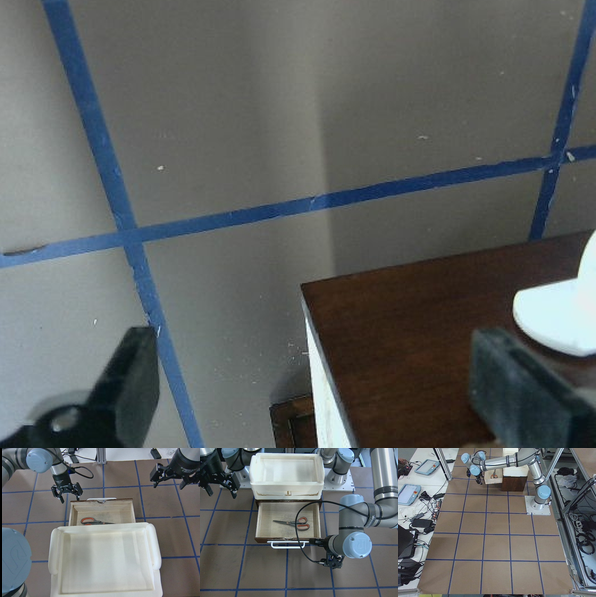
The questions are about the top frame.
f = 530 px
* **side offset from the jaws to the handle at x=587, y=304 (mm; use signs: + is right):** 90
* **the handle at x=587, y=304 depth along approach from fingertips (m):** 0.017
